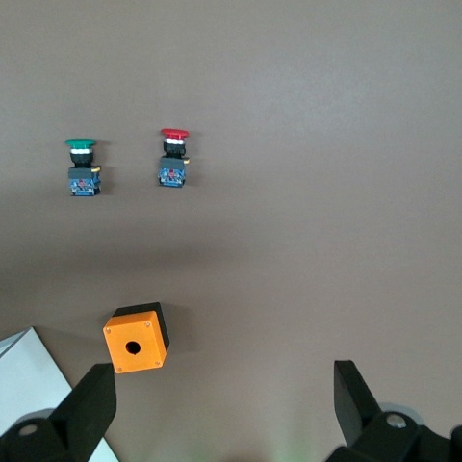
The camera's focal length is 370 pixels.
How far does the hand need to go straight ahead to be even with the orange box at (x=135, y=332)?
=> ~14.2 inches.
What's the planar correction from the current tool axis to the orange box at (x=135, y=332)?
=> 5.9 inches to the left; 5.0 inches down.
